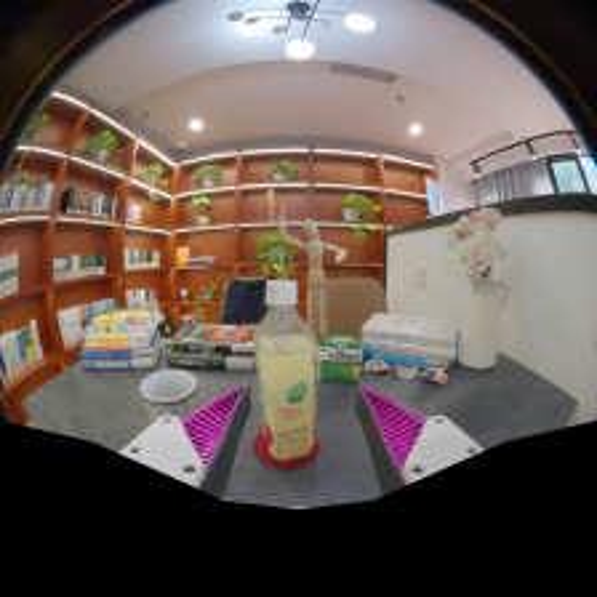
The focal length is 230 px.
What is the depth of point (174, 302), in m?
2.362
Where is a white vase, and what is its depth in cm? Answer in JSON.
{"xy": [478, 294], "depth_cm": 39.9}
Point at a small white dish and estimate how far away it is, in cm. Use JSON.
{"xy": [169, 387], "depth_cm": 25.9}
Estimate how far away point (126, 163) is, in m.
1.324
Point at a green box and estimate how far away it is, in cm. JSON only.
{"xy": [342, 353], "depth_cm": 41.7}
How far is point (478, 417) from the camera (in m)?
0.246
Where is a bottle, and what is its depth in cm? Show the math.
Location: (289, 387)
Edge pixels: (259, 373), (315, 373)
Span in the image = 315 - 259 = 56 px
Real span ≈ 5.6 cm
Depth = focal length · real span / span in the image = 230 · 5.6 / 56 = 23.0 cm
